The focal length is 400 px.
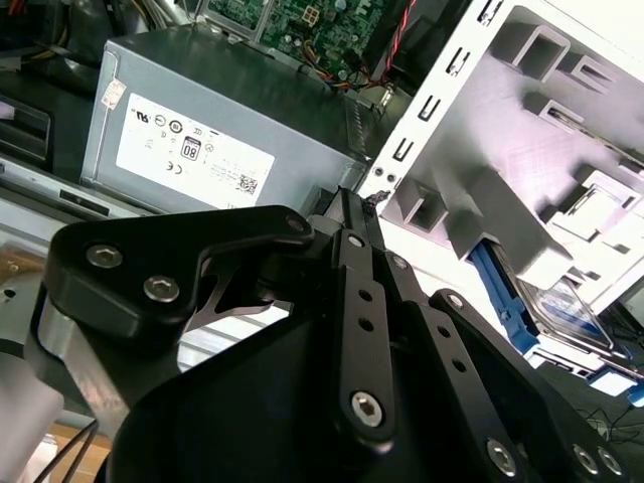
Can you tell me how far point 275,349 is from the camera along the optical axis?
0.254 feet

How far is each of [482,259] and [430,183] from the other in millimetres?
85

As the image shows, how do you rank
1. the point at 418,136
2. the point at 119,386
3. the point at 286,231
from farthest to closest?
the point at 418,136 → the point at 286,231 → the point at 119,386

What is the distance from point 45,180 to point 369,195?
0.566 feet

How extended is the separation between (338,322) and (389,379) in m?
0.015

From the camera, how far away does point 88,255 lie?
0.072 m

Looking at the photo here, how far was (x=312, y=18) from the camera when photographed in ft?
0.955

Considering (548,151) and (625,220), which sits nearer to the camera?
(548,151)

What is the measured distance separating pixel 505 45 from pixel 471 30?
17.6 centimetres

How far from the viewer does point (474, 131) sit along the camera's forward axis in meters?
0.350

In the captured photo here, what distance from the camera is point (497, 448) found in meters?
0.064

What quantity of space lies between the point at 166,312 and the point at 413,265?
390 mm

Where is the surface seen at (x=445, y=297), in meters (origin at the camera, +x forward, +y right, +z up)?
(0.115, 0.036, -0.017)

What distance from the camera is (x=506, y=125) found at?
1.134 feet

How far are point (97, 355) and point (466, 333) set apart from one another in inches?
3.40

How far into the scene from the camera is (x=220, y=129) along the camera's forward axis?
0.665 ft

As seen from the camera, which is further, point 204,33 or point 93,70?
point 93,70

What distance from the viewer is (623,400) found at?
5.659 feet

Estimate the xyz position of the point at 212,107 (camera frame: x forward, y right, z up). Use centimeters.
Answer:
(19.7, -5.4, 6.6)

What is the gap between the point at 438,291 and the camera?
0.117m

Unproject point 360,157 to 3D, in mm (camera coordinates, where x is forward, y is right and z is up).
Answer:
(216, 22, 44)

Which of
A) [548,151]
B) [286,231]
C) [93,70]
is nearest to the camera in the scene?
[286,231]

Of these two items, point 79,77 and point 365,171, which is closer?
point 365,171
